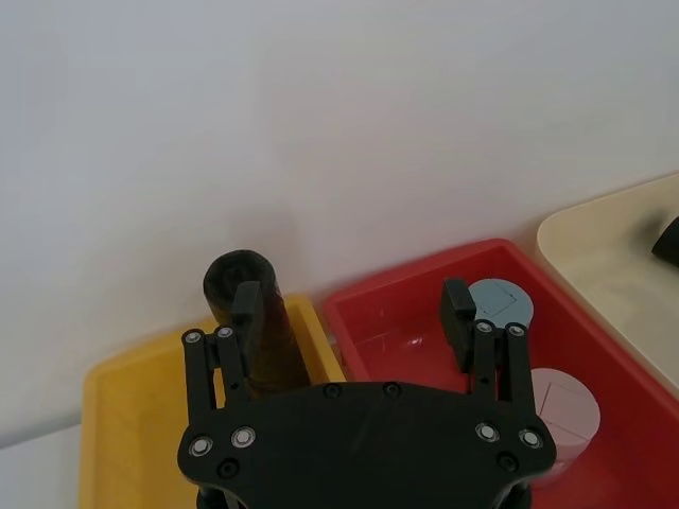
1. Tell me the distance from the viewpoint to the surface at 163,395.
14.0 in
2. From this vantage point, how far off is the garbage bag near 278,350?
10.8 in
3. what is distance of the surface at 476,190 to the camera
13.5 in
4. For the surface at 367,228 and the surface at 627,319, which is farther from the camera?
the surface at 627,319
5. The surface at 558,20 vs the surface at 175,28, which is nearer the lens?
the surface at 175,28
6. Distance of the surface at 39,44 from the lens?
7.5 in
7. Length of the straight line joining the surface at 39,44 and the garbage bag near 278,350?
8.1 in
